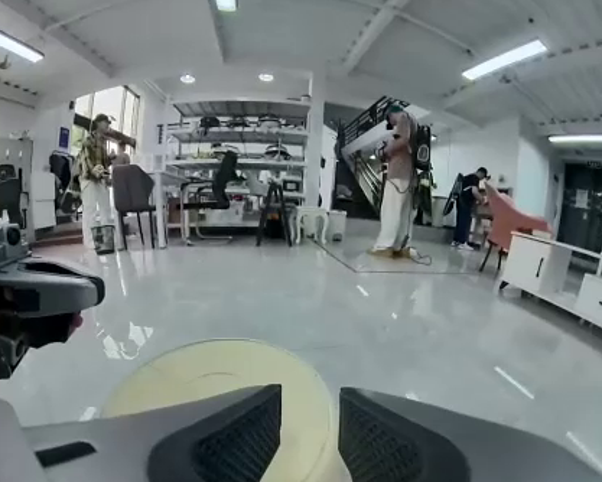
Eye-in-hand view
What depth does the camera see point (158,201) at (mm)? Approximately 1970 mm.
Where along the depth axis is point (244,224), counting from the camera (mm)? Approximately 3015 mm.
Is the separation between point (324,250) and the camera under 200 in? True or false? True
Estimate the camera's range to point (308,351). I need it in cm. Approximately 58.6 cm.
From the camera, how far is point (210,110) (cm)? Somewhere near 300.5 cm.
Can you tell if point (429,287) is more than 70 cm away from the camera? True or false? True
